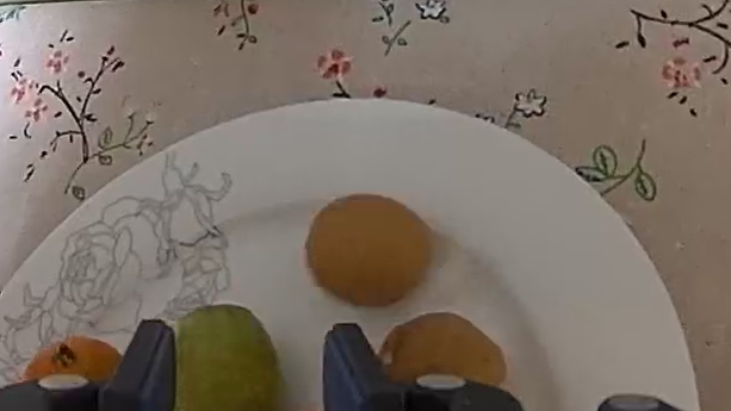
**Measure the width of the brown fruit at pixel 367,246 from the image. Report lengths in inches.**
Approximately 1.2 inches.

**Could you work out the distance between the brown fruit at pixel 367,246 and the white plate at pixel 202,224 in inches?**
Roughly 2.3 inches in a straight line.

